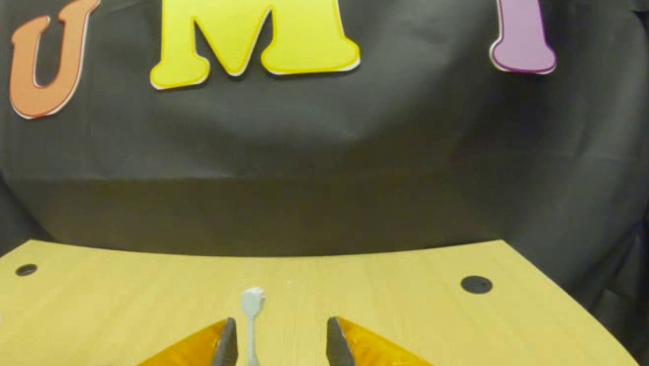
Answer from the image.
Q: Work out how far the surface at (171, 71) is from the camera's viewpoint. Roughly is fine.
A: 46 centimetres
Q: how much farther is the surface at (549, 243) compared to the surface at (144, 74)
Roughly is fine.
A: 10 centimetres
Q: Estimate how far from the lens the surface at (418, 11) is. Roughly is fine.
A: 42 centimetres
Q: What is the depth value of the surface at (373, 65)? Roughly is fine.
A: 45 centimetres
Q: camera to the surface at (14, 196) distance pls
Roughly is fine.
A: 49 centimetres
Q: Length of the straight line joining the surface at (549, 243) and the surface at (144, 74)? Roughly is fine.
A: 88 centimetres
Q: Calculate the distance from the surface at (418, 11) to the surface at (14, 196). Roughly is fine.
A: 97 centimetres
